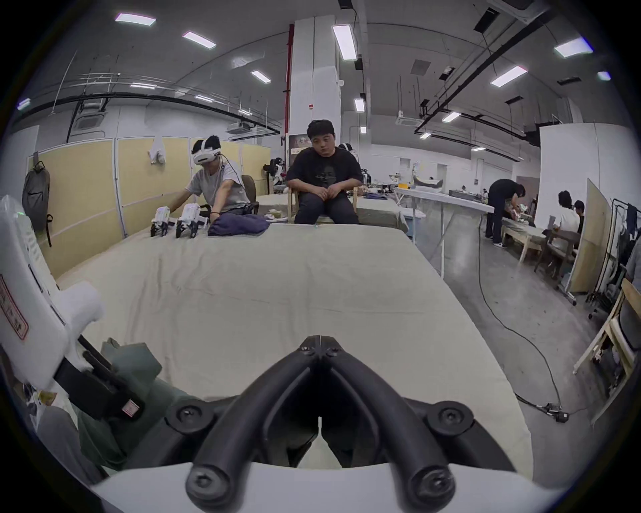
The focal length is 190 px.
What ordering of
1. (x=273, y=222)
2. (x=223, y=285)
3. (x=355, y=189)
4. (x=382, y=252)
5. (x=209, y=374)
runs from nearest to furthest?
1. (x=209, y=374)
2. (x=223, y=285)
3. (x=382, y=252)
4. (x=355, y=189)
5. (x=273, y=222)

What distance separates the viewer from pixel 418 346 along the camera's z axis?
0.290 meters

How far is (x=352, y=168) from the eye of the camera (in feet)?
4.620

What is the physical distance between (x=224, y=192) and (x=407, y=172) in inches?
47.13

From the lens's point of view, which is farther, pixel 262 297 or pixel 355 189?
pixel 355 189

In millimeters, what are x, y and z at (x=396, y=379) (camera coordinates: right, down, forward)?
(114, 184, 235)

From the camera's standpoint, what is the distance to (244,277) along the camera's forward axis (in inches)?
20.36

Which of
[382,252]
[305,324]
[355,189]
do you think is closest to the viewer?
[305,324]

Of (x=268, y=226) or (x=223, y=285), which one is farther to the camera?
(x=268, y=226)

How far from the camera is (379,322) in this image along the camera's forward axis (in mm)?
357

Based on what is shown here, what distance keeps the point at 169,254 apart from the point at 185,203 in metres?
1.584

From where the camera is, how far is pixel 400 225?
1.670m

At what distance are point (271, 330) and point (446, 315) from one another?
37.9 cm

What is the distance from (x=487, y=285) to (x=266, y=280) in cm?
193.1

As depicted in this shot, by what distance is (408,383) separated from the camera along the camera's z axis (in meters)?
0.225

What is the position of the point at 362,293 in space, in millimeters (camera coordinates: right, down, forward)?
(102, 88, 452)

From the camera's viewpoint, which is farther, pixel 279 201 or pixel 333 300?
pixel 279 201

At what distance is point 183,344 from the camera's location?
275mm

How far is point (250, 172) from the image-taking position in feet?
9.459

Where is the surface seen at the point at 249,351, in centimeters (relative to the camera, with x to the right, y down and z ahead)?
(-12.1, 16.1, 28.5)

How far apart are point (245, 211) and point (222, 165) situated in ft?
1.394

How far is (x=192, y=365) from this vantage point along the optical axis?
9.34 inches

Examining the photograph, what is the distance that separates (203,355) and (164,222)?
116.0 centimetres
